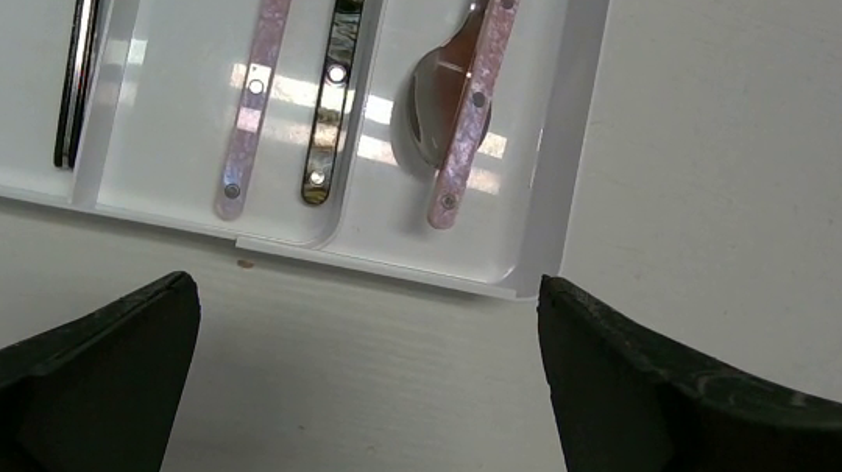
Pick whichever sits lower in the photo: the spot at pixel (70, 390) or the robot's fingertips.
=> The spot at pixel (70, 390)
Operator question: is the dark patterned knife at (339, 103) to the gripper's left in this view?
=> Yes
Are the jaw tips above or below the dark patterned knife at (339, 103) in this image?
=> Below
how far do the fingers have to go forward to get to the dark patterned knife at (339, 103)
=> Roughly 0.13 m
